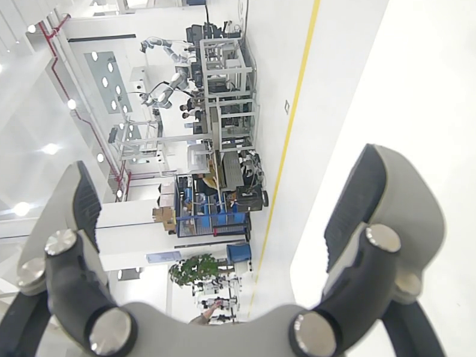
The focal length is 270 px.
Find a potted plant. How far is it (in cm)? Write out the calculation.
Position in the image: (201, 266)
Endpoints: (170, 276), (218, 262)
Size in pixels = sqrt((218 - 170)^2 + (276 - 262)^2) = 50 px
Real size ≈ 109.8 cm
Distance from the camera = focal length * real size / size in pixels = 270 * 109.8 / 50 = 592.9 cm
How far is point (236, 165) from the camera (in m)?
4.53
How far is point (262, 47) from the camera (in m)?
3.47
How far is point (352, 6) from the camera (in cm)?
151.8
